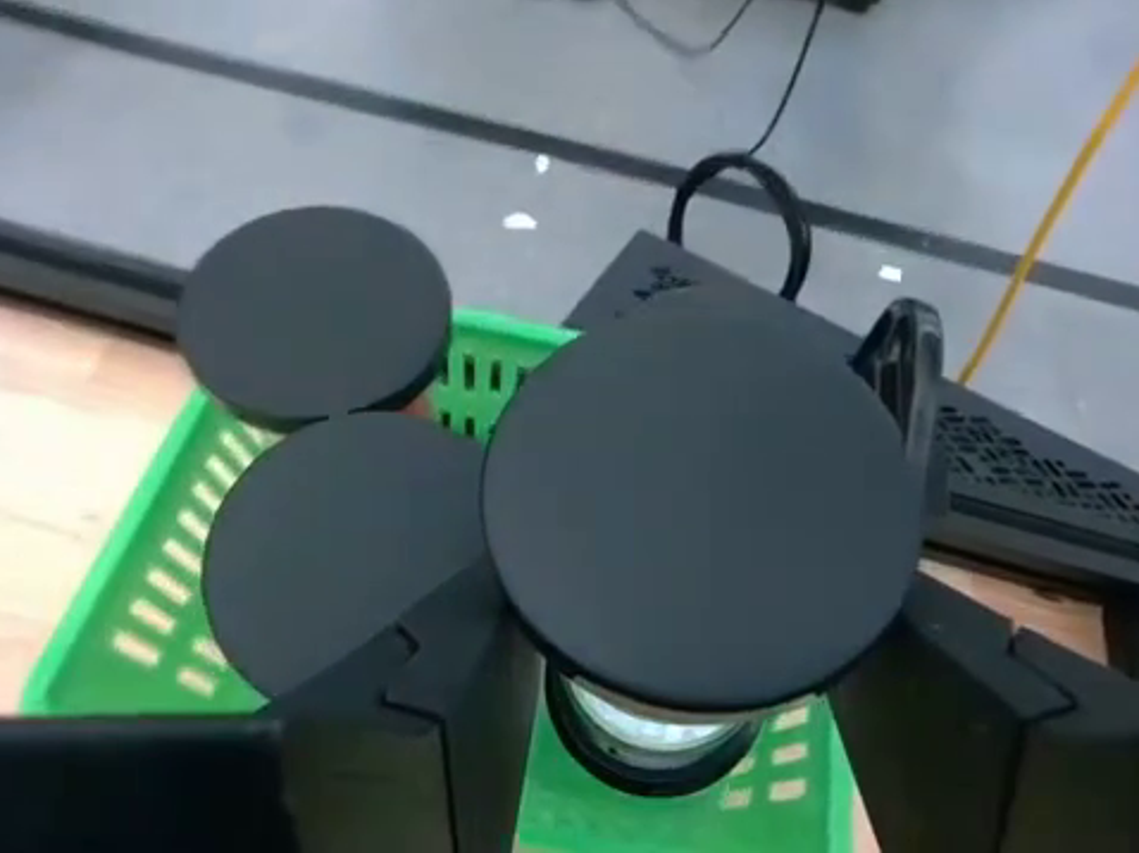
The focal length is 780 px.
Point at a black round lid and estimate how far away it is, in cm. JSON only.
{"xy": [318, 301], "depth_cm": 13.4}
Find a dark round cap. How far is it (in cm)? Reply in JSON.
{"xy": [344, 530], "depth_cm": 11.6}
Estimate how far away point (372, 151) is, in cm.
154.6
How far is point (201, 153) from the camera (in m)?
1.49
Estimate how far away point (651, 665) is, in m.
0.07
